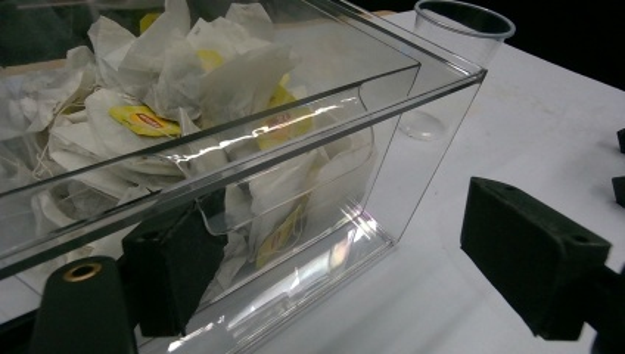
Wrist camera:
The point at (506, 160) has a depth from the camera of 27 centimetres.
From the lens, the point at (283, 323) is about 16 centimetres away.
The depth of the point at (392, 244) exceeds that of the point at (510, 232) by 12 centimetres.
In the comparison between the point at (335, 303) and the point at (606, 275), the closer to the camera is the point at (606, 275).
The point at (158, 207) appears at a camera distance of 5 centimetres.
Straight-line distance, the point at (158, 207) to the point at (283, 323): 12 centimetres.
